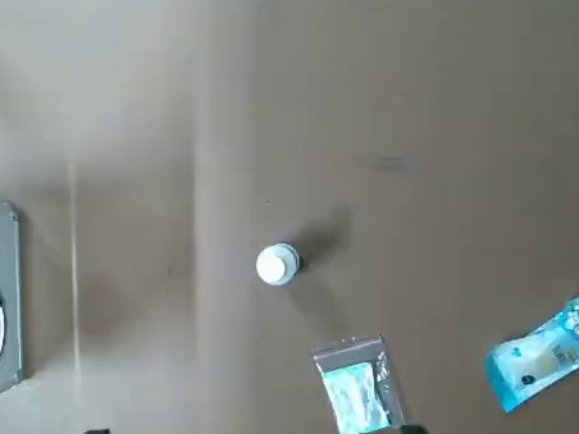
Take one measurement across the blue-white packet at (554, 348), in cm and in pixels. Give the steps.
Actual size ≈ 6.5 cm
Endpoints: (542, 326), (568, 372)
Size in the image = √((568 − 542)² + (372 − 326)²) = 53 px
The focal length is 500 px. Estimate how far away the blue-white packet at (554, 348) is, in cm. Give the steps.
Distance from the camera = focal length × actual size / size in the image = 500 × 6.5 / 53 = 61.3 cm
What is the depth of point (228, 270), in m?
0.645
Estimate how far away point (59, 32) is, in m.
0.645
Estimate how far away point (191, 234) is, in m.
0.647
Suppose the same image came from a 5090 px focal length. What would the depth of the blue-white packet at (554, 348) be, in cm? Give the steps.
Distance from the camera = focal length × actual size / size in the image = 5090 × 6.5 / 53 = 624.2 cm
